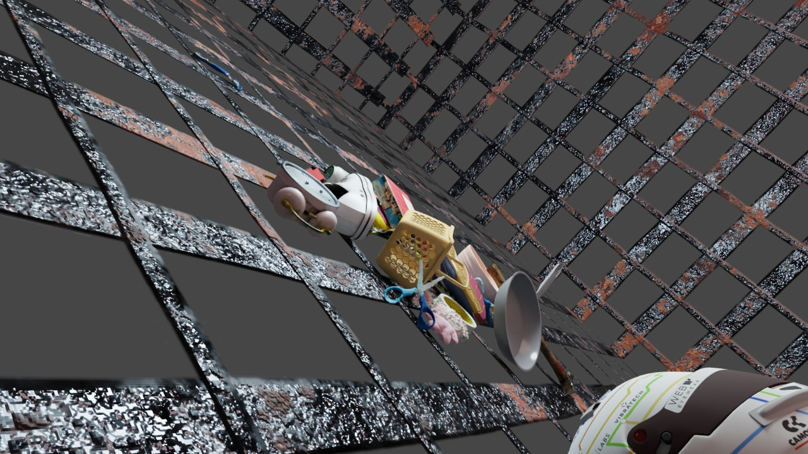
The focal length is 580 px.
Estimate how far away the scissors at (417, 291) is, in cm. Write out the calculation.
Opposite edges: (385, 287), (433, 326)
Real size across the view ≈ 10.1 cm
Apparent size = √((433 − 385)² + (326 − 287)²) = 62 px
Depth = focal length × real size ÷ apparent size = 580 × 10.1 ÷ 62 = 94.5 cm
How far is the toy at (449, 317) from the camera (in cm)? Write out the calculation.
Opposite edges: (429, 303), (466, 339)
Real size across the view ≈ 8.9 cm
Apparent size = √((466 − 429)² + (339 − 303)²) = 52 px
Depth = focal length × real size ÷ apparent size = 580 × 8.9 ÷ 52 = 99.3 cm
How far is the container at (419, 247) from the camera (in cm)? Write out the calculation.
Opposite edges: (437, 219), (398, 285)
Real size across the view ≈ 14.4 cm
Apparent size = √((437 − 398)² + (285 − 219)²) = 77 px
Depth = focal length × real size ÷ apparent size = 580 × 14.4 ÷ 77 = 108.5 cm
